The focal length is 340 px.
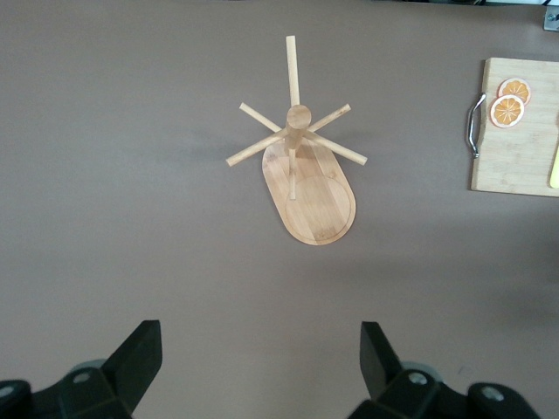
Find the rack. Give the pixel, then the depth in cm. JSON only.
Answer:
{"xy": [301, 167], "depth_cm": 61.3}

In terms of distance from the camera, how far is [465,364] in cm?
65.7

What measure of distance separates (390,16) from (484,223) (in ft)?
1.377

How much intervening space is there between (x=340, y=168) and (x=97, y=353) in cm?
58.4

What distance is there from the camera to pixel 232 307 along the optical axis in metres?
0.643

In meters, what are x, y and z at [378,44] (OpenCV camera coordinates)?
(0.175, -0.307, 0.610)

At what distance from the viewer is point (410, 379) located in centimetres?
10.7

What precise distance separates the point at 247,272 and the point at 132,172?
283 mm

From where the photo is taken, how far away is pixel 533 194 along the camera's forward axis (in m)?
0.618

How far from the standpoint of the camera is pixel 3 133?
613mm

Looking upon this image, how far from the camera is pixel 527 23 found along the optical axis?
608mm

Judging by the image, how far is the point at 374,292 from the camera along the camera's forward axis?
2.113ft

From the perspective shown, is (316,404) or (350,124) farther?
(316,404)

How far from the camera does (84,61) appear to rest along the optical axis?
606 millimetres

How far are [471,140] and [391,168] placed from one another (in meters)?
0.154

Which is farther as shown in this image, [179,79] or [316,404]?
[316,404]

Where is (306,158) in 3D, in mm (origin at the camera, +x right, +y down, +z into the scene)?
(43, -99, 612)

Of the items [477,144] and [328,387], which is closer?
[477,144]
